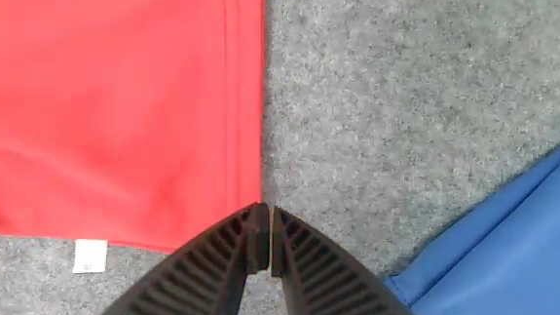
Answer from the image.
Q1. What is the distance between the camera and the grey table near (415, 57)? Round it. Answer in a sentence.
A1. I'd estimate 23 cm.

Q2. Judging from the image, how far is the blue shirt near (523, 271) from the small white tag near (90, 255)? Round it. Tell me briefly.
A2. About 23 cm.

